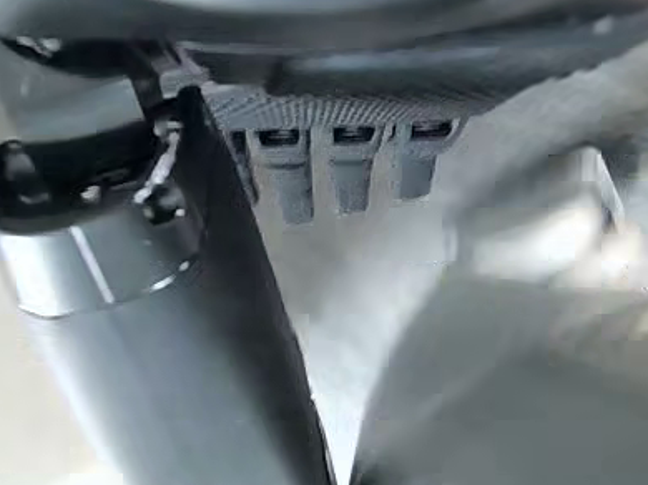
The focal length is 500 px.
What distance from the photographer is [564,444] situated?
0.11 metres

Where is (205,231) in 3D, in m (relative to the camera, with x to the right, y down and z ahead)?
(-0.016, -0.001, 0.065)

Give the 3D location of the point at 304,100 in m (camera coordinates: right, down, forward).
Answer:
(-0.003, -0.019, 0.068)

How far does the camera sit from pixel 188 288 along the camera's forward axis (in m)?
0.07

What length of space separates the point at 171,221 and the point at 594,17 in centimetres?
5.1

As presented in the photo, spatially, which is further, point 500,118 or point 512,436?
point 500,118

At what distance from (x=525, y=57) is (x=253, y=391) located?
0.06 m

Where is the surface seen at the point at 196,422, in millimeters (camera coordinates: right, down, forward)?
(-20, 28, 75)

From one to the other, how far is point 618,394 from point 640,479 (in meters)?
0.02

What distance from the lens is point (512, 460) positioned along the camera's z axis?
10.8 cm

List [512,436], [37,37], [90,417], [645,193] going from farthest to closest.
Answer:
[645,193] > [512,436] > [90,417] > [37,37]

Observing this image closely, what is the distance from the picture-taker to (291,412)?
86 mm

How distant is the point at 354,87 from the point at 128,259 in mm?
36

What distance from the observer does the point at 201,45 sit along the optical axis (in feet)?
0.17

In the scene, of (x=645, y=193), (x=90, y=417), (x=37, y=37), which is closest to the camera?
(x=37, y=37)

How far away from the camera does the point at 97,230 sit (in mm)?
57

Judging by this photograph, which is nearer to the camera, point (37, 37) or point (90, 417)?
point (37, 37)

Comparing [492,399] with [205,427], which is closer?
[205,427]

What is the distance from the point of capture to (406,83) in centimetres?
6.4

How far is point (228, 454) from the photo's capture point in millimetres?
80

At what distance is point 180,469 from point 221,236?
0.04m

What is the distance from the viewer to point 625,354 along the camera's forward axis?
121 millimetres
